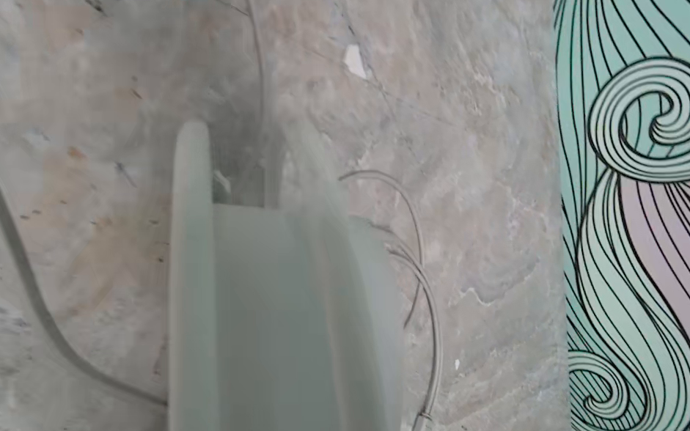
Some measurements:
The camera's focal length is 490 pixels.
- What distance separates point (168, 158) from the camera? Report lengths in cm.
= 20.4
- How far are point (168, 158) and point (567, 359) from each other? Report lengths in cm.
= 59.4
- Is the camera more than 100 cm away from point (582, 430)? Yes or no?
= no
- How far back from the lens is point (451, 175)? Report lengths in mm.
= 388
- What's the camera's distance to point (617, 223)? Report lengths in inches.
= 22.7
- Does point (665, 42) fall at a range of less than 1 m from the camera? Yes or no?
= yes
